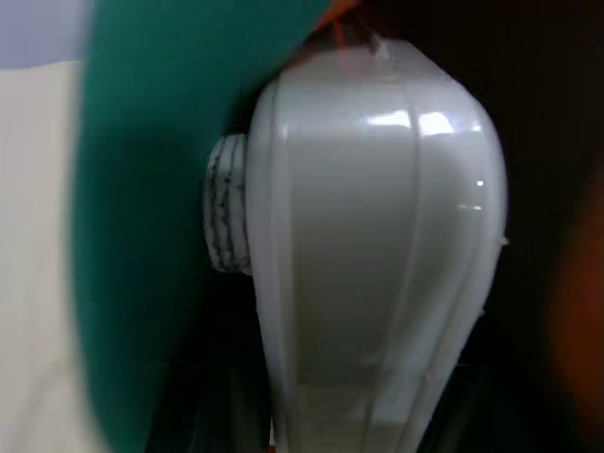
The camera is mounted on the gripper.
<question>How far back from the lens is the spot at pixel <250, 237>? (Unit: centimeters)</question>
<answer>Roughly 5.7 centimeters.</answer>
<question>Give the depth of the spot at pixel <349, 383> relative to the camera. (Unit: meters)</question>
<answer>Close to 0.061 meters.</answer>
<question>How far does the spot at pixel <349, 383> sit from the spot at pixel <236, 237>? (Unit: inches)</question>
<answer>That's roughly 1.2 inches.</answer>
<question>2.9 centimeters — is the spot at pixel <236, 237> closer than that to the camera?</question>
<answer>No.</answer>
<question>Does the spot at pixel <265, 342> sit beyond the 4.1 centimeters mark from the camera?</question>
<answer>Yes.</answer>
